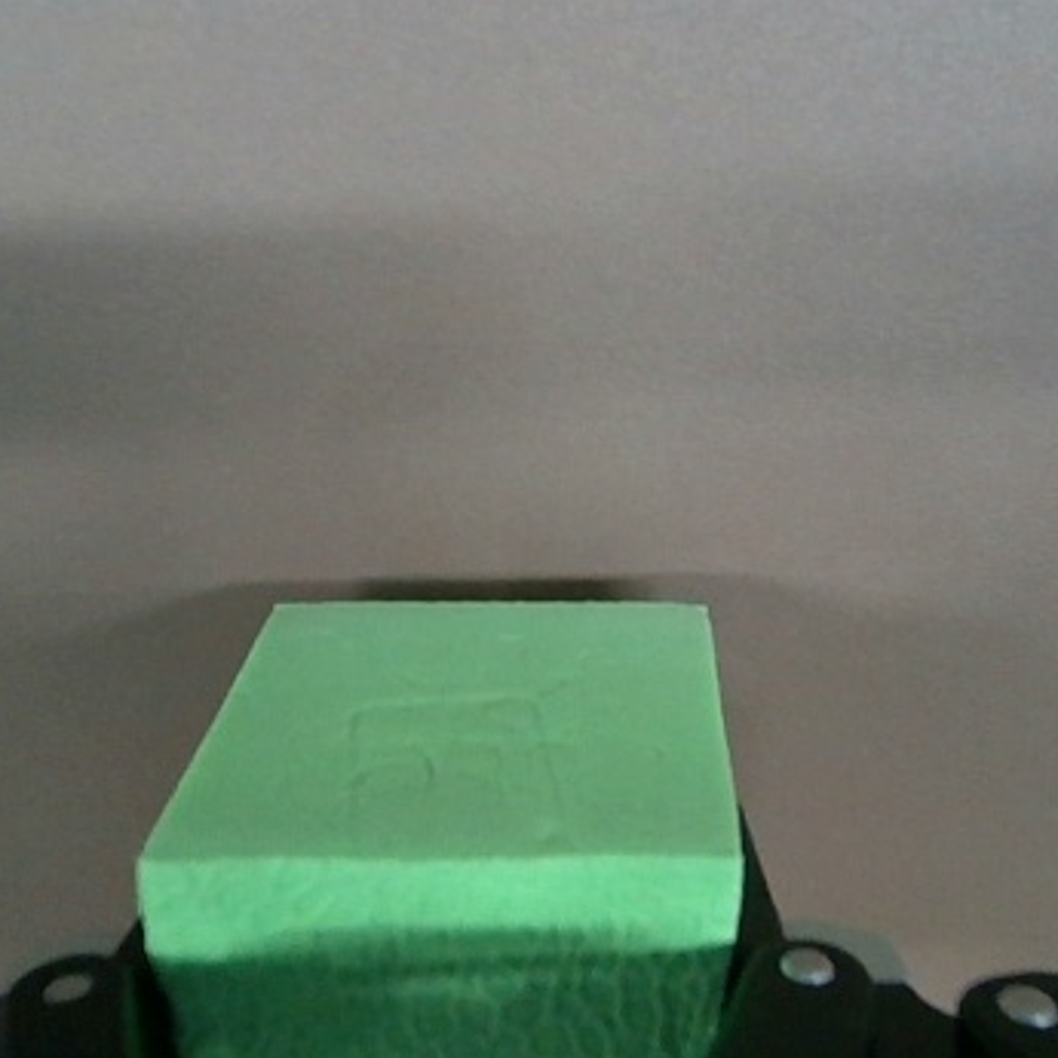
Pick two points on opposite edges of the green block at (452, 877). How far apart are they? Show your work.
True size ≈ 5.7 cm
Opposite edges: (139, 877), (740, 877)
Size in pixels = 740 - 139 = 601 px
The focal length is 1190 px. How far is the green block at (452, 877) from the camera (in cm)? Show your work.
Distance from the camera = focal length * true size / size in pixels = 1190 * 5.7 / 601 = 11.3 cm
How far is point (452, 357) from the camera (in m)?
0.17
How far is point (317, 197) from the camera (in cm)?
16.3
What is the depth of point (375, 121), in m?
0.16
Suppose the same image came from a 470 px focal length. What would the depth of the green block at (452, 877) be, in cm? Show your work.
Distance from the camera = focal length * true size / size in pixels = 470 * 5.7 / 601 = 4.5 cm
